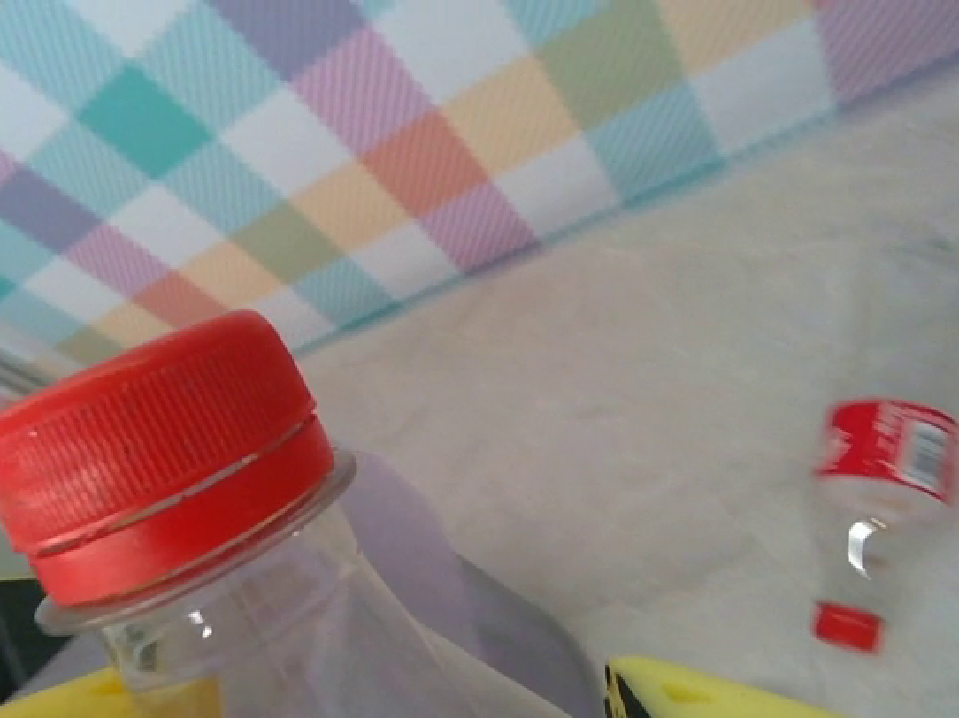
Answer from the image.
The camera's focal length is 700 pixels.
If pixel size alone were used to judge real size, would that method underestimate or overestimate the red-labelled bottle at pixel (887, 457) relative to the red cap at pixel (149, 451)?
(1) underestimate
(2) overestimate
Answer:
(1)
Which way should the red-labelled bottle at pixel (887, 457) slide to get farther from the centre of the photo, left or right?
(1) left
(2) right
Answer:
(2)
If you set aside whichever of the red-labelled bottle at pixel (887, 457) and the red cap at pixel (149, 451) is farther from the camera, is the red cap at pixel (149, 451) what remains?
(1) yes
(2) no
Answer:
(1)
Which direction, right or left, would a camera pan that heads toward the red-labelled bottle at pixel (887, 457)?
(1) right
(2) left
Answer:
(1)
